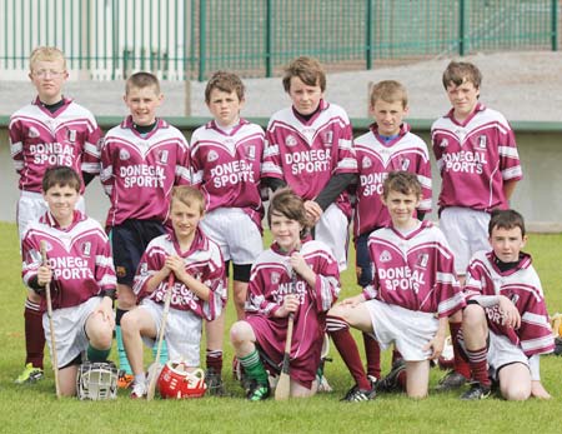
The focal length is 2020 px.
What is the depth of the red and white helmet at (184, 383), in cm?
993.6
